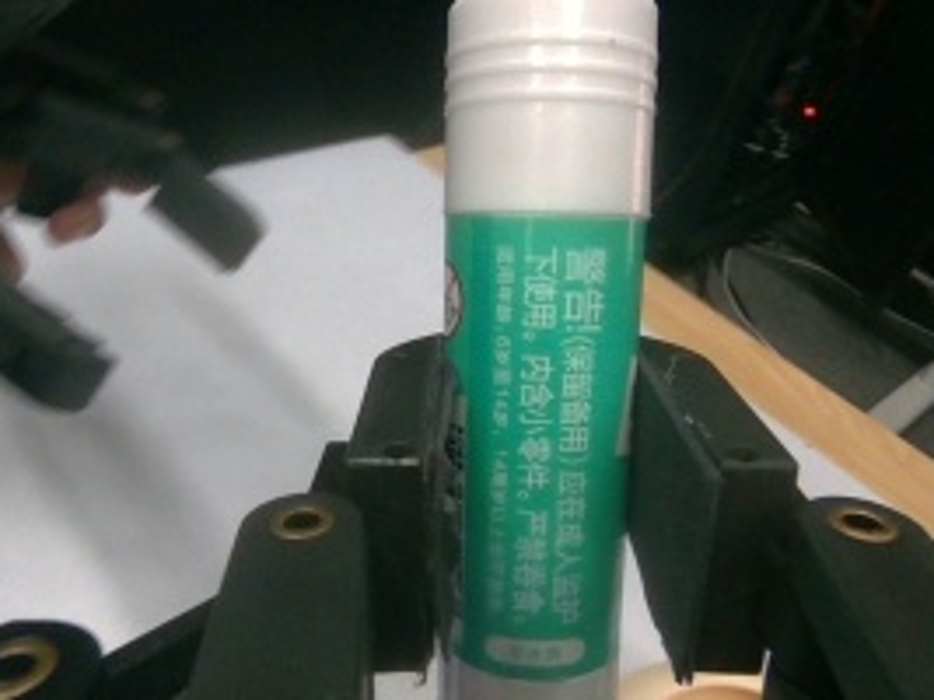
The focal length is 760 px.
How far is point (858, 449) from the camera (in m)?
0.48
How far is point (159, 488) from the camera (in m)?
0.33
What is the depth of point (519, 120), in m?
0.09
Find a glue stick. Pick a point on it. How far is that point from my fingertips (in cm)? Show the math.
Where the fingertips would meet: pixel (520, 407), depth ≈ 11.2 cm
Glue stick: pixel (550, 40), depth ≈ 8.5 cm
Forward = object depth - fingertip depth = 8.5 - 11.2 = -2.7 cm
Right of the fingertips ≈ 0.1 cm
Down from the fingertips ≈ -4.3 cm
Distance = √(forward² + right² + down²) = √((-2.7)² + 0.1² + (-4.3)²) = 5.1 cm
